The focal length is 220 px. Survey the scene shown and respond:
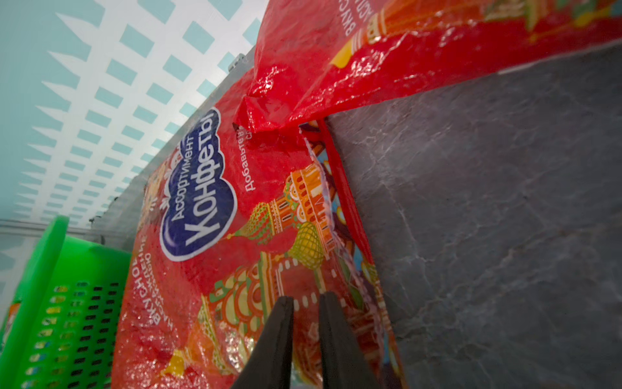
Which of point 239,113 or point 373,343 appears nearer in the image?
point 373,343

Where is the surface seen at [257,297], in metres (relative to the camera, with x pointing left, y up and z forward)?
(0.023, -0.048, 0.104)

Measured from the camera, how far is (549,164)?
0.081 meters

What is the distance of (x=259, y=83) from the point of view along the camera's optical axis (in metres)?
0.147

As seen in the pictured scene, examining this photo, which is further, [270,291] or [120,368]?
[120,368]

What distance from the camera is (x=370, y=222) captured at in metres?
0.117

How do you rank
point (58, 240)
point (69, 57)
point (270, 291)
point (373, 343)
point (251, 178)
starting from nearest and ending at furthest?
point (373, 343) < point (270, 291) < point (251, 178) < point (58, 240) < point (69, 57)

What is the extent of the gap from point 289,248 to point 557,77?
130mm

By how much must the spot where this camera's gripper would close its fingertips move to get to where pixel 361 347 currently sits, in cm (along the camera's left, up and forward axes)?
(-1.9, -0.1, -2.0)

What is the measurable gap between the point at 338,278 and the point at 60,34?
1.416 feet

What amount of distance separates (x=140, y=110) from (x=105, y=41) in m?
0.110

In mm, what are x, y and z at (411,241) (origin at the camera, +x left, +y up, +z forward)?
(-49, -23, 103)

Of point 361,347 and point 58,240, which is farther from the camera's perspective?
point 58,240

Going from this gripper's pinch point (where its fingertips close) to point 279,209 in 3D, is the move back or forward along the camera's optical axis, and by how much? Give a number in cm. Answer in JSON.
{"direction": "forward", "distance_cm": 3.1}

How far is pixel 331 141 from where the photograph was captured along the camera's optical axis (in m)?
0.137

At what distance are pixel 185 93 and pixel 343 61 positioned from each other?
0.354 metres

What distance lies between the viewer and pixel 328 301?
0.275ft

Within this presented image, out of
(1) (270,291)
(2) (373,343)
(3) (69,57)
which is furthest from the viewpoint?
(3) (69,57)

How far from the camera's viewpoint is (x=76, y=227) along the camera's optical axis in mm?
733

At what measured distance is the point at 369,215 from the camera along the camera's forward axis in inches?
4.68

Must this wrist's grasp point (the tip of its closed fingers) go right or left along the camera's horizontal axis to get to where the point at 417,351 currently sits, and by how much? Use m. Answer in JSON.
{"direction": "right", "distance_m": 0.046}

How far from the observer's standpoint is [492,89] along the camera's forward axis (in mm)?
98

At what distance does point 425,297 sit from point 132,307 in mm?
197

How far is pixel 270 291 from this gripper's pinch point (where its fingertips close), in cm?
2.0

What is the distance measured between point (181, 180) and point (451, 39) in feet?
0.609

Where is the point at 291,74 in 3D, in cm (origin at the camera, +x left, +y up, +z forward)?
(0.9, 6.7, 13.7)

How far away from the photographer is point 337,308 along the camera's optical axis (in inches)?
3.42
